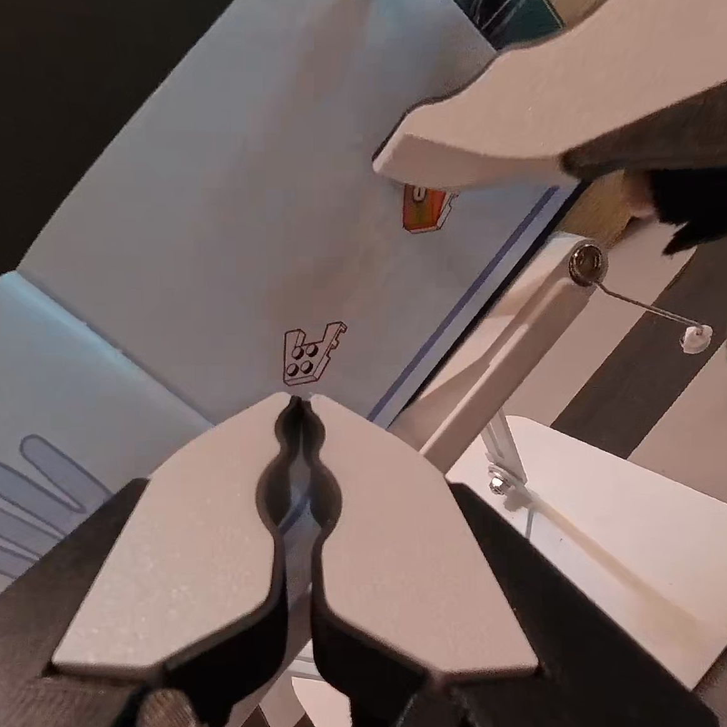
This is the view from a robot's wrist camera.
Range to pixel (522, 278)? 16.1 centimetres
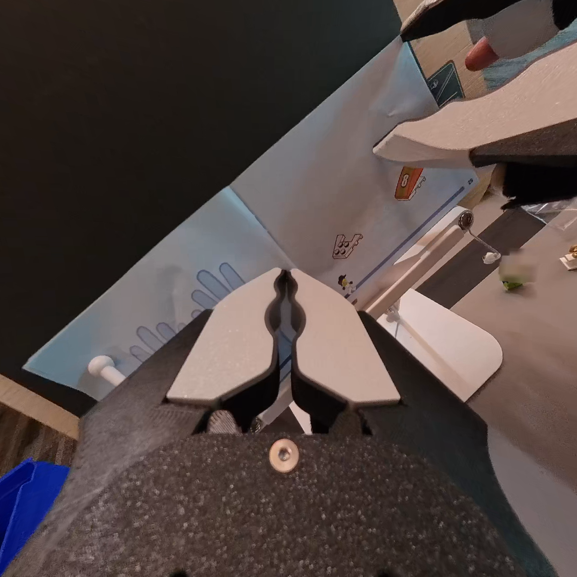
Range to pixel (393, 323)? 31.4 centimetres
